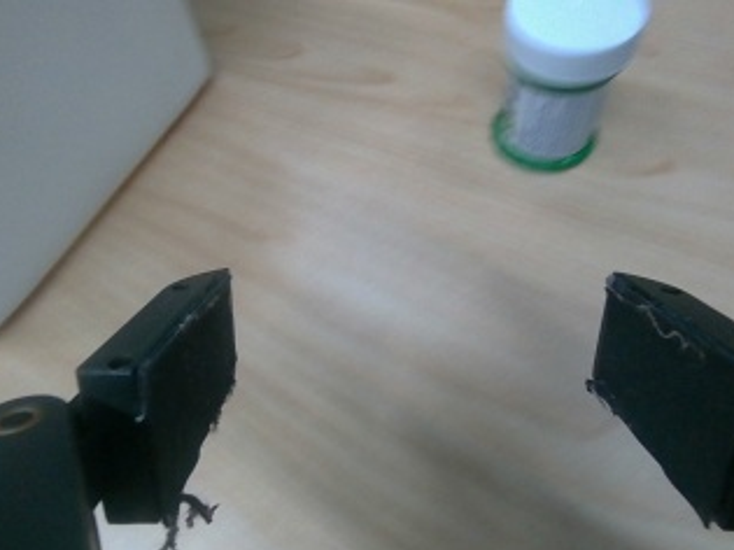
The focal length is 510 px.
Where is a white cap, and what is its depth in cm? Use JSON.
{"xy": [574, 38], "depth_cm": 14.5}
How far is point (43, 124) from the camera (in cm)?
16.5
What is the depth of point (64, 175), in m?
0.178
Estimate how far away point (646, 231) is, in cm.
17.3
